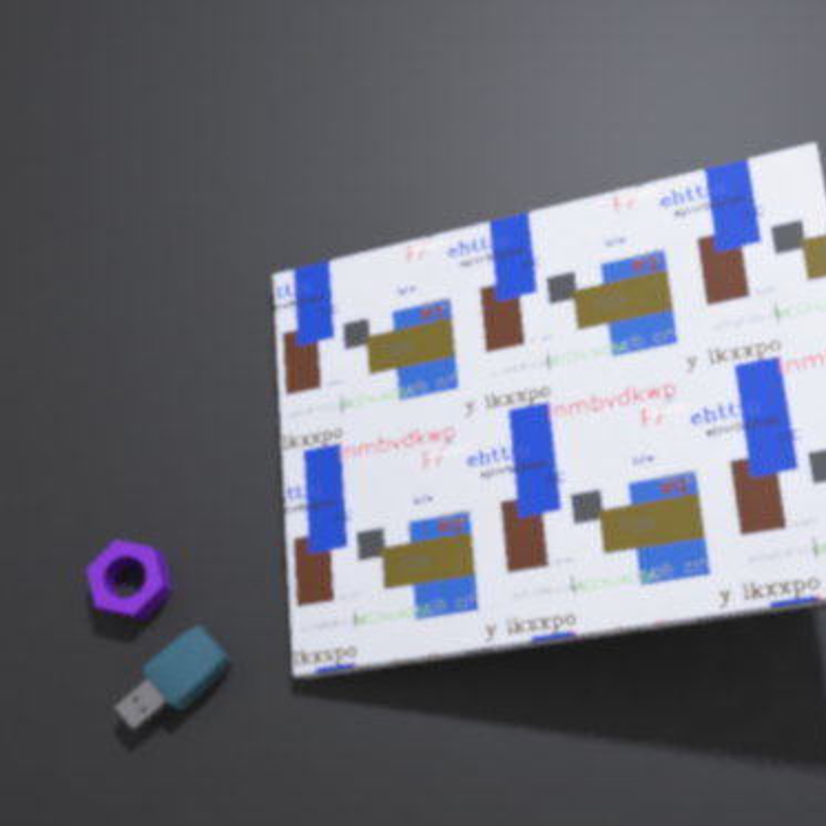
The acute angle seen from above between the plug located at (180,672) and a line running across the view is 41 deg.
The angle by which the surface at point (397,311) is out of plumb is 72 deg.
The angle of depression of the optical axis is 72 deg.
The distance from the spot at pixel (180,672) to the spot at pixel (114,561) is 4cm.
